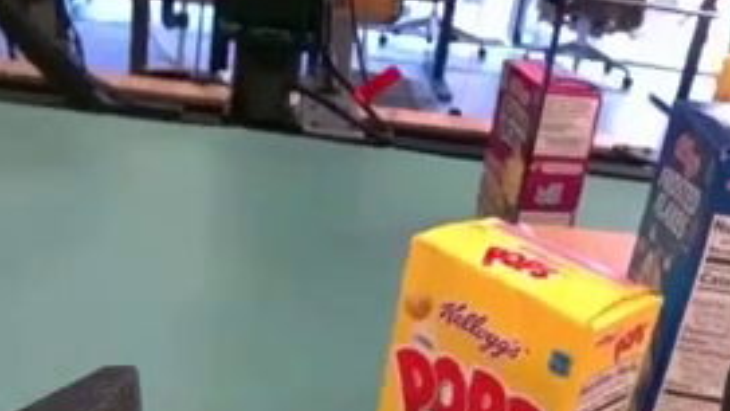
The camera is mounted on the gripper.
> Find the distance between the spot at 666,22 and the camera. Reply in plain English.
I'd say 368cm.
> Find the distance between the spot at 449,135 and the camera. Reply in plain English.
I'd say 79cm.
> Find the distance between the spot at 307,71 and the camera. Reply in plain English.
I'd say 74cm.
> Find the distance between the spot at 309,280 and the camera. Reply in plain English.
I'd say 52cm.
